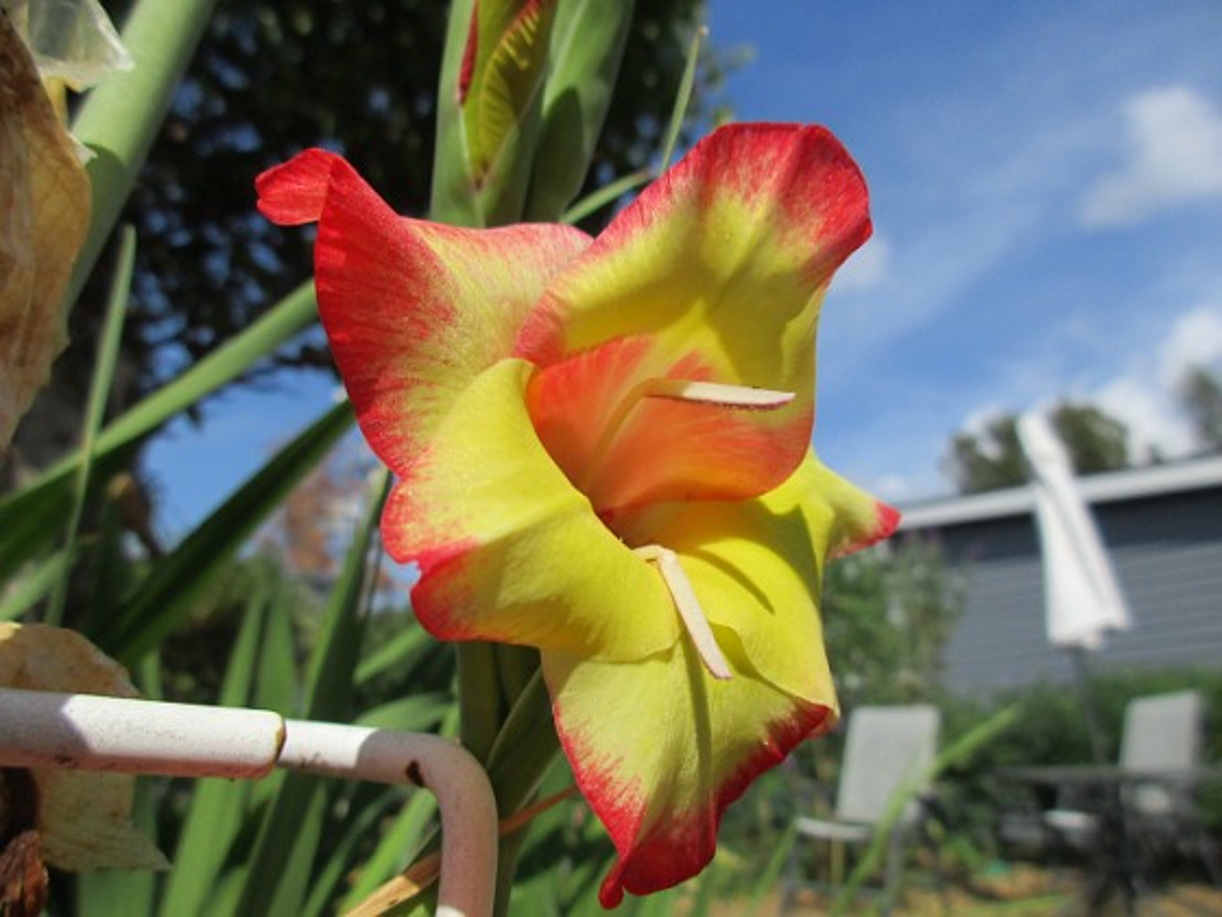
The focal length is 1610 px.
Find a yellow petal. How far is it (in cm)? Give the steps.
Location: (518, 538)
Edge pixels: (430, 442), (627, 658)
Size in the image = sqrt((627 - 430)^2 + (658 - 442)^2) = 292 px
Actual size: about 3.7 cm
Distance from the camera = focal length * actual size / size in the image = 1610 * 3.7 / 292 = 20.4 cm
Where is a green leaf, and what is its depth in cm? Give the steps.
Location: (94, 405)
Edge pixels: (55, 623), (129, 225)
Size in the image = sqrt((129 - 55)^2 + (623 - 225)^2) = 405 px
Actual size: about 10.0 cm
Distance from the camera = focal length * actual size / size in the image = 1610 * 10.0 / 405 = 39.8 cm
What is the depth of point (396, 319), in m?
0.206
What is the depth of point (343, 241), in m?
0.201
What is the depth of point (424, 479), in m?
0.199
